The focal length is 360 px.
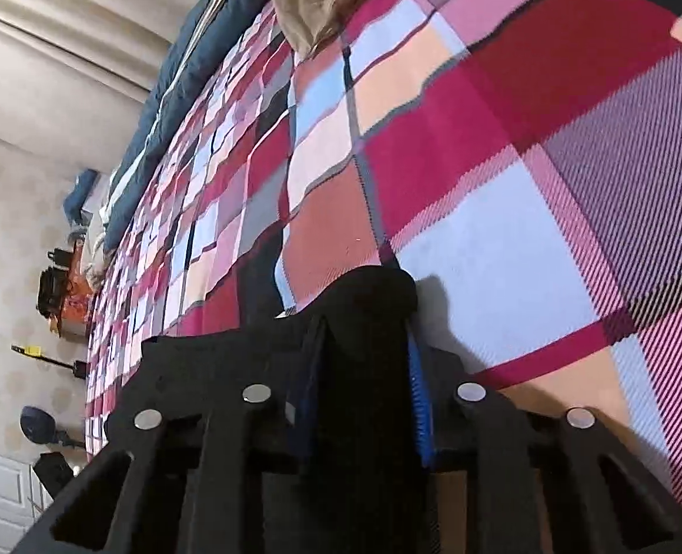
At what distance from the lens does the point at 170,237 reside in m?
0.475

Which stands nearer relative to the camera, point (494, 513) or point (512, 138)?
point (494, 513)

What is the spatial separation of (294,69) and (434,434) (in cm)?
32.7

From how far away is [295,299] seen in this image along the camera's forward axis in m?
0.174

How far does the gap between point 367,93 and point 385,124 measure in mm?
35

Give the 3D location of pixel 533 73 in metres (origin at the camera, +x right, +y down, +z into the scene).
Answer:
(0.064, -0.066, 0.094)

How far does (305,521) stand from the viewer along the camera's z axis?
85 millimetres

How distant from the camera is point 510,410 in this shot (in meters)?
0.068

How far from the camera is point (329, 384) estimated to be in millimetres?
104

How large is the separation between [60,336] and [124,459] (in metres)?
2.569

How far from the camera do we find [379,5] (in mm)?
203

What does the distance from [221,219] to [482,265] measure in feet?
0.877

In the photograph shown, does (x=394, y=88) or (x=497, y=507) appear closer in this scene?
(x=497, y=507)

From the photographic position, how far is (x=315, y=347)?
0.104 meters

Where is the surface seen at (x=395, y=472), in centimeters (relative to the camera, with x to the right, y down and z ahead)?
(1.4, 5.5, 9.0)

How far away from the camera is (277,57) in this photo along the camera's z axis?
1.165ft

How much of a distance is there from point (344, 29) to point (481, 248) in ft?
0.771

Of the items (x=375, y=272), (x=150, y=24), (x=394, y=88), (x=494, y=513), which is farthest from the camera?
(x=150, y=24)

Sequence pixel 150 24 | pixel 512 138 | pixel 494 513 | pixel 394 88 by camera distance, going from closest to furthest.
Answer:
pixel 494 513 → pixel 512 138 → pixel 394 88 → pixel 150 24

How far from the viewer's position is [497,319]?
0.300ft

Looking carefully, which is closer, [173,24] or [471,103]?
[471,103]

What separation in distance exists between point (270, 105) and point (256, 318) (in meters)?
0.214

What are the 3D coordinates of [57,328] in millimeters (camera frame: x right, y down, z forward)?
(-1803, 389, 1778)
